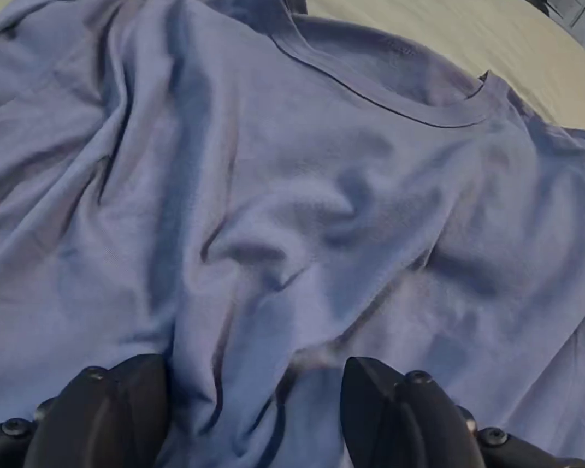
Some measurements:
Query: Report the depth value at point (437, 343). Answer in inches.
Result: Point (437, 343) sits about 6.0 in away.
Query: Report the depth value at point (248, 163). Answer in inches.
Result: Point (248, 163) sits about 6.4 in away.
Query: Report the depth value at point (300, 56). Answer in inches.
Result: Point (300, 56) sits about 7.8 in away.
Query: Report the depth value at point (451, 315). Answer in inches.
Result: Point (451, 315) sits about 6.3 in away.
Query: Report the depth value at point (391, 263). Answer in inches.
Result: Point (391, 263) sits about 6.0 in away.
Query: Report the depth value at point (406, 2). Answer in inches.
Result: Point (406, 2) sits about 10.1 in away.
